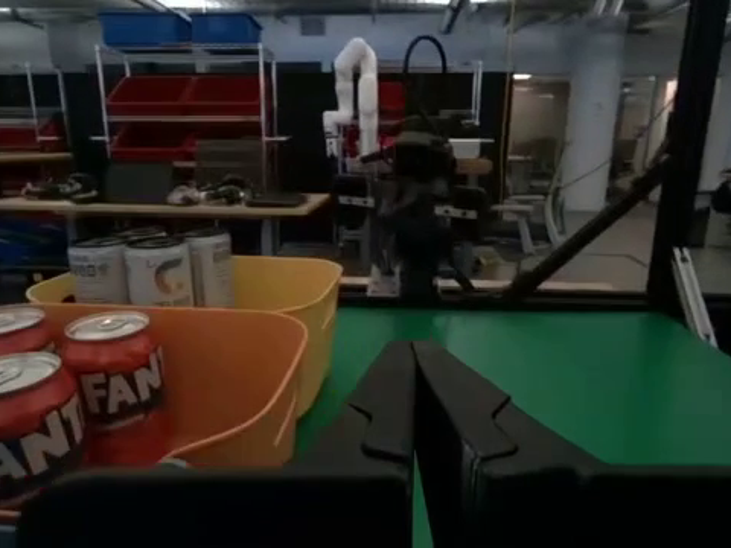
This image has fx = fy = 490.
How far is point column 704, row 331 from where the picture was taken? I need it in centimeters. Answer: about 66.1 centimeters
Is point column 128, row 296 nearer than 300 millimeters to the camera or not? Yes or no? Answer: no
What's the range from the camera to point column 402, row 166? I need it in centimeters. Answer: about 59.6 centimeters
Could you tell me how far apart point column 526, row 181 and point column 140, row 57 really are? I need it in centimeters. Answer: about 331.0 centimeters
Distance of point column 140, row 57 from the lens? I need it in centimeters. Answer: about 380.7 centimeters
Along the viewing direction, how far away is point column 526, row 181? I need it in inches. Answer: about 169.8 inches
